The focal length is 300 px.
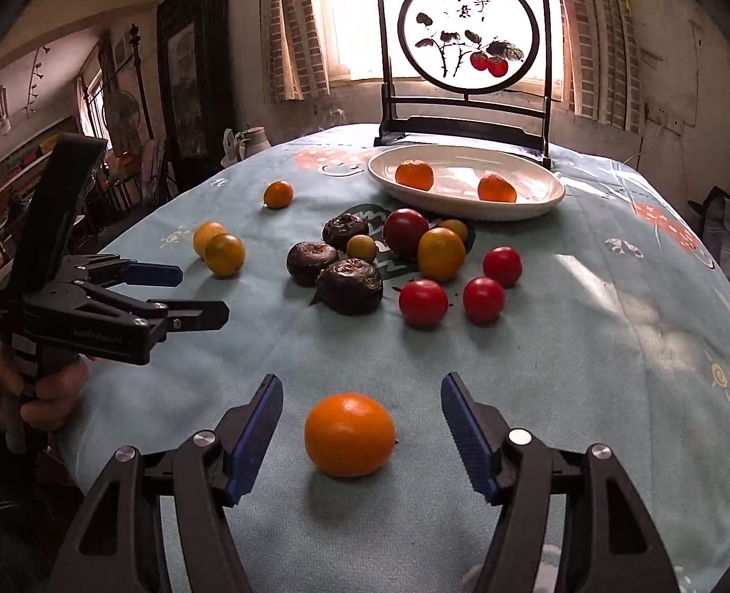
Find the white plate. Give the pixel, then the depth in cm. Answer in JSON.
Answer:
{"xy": [533, 203], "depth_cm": 24.4}

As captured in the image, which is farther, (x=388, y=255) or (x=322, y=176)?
(x=322, y=176)

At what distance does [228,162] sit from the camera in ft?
3.644

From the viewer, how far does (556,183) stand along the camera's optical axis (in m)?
0.309

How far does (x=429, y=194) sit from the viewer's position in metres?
0.263

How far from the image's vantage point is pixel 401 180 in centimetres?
32.4

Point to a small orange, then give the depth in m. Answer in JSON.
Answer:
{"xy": [350, 434], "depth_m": 0.106}

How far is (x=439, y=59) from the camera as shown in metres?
0.463

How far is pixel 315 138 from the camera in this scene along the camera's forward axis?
65.7cm

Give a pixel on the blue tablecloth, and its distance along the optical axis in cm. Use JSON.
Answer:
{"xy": [586, 354], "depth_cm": 14.8}

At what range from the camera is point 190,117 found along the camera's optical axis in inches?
51.23

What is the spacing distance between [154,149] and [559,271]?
217.6 centimetres

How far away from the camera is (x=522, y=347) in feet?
0.539

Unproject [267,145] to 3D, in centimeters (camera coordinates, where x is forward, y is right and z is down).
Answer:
(104.1, -38.6, -60.1)

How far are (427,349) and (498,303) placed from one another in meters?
0.054

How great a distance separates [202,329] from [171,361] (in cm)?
5.9

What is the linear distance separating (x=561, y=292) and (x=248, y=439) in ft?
0.736

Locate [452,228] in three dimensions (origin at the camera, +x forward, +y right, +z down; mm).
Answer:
(245, 75, -58)

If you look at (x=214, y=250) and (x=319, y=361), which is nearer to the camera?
(x=319, y=361)

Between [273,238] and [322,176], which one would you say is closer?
[273,238]
